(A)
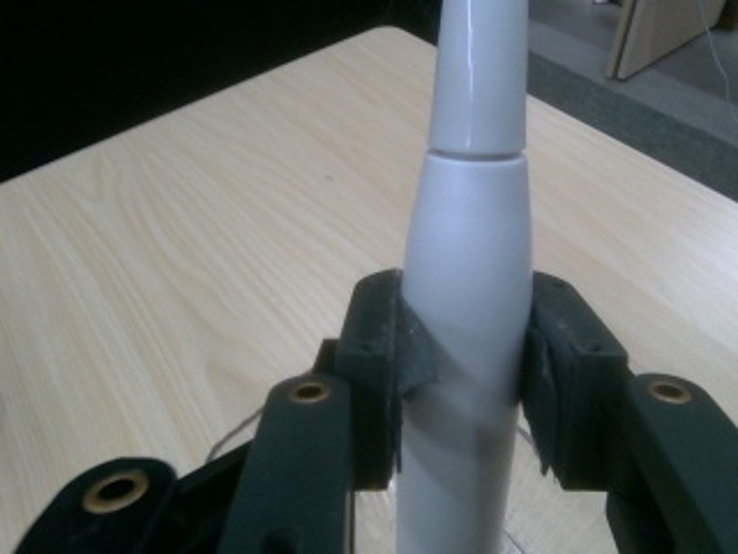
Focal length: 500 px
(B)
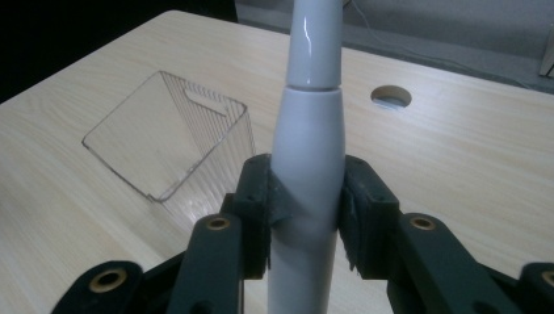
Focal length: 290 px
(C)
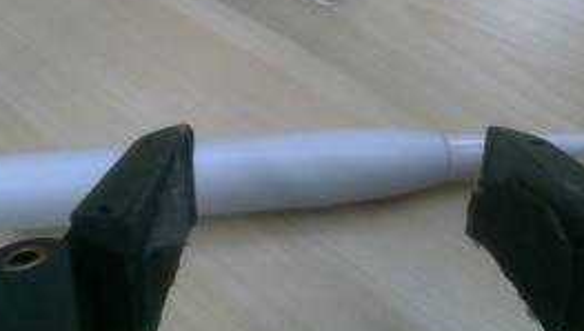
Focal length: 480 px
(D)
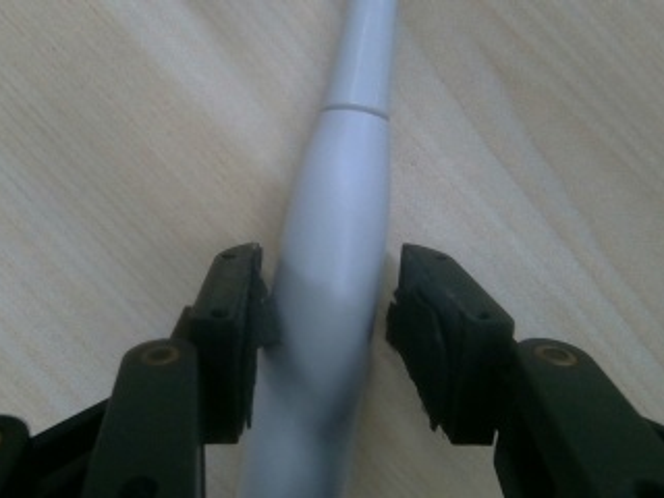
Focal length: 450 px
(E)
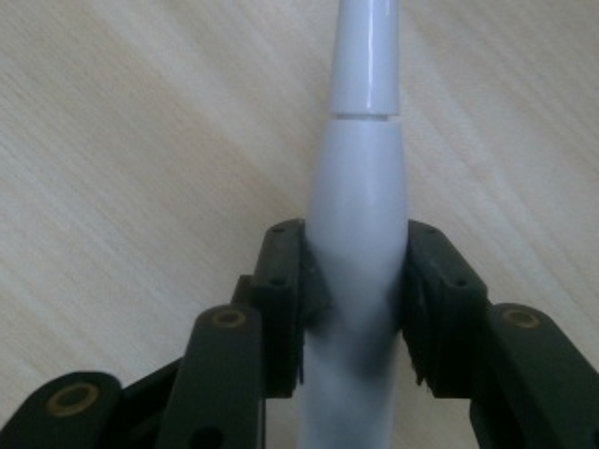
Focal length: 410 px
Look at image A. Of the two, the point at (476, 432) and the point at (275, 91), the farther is the point at (275, 91).
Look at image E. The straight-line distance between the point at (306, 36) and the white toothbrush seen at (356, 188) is six centimetres.
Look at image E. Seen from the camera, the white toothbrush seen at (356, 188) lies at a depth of eight centimetres.
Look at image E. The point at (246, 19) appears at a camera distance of twelve centimetres.
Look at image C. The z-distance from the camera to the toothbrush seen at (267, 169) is sixteen centimetres.
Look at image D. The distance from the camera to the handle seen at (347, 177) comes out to ten centimetres.
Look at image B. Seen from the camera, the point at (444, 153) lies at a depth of thirty centimetres.
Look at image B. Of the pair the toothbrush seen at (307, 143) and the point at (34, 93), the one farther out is the point at (34, 93).
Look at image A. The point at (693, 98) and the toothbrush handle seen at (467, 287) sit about one hundred seventy-four centimetres from each other.
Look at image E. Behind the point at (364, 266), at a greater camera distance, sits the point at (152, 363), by five centimetres.
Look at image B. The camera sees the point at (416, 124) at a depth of thirty-three centimetres.
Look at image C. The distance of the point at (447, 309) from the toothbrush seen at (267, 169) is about seven centimetres.
